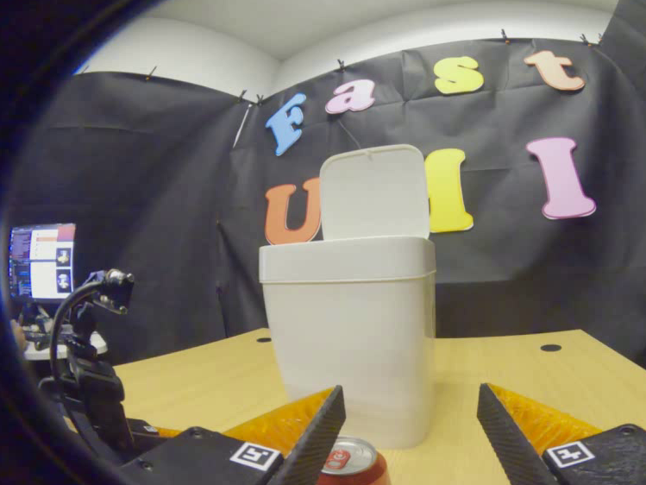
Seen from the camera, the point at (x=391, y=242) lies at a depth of 25.4 centimetres.
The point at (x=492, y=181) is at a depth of 67.1 centimetres.
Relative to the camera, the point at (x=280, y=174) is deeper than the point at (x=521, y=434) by 111.8 centimetres.
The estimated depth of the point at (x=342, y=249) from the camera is 27.1 centimetres.
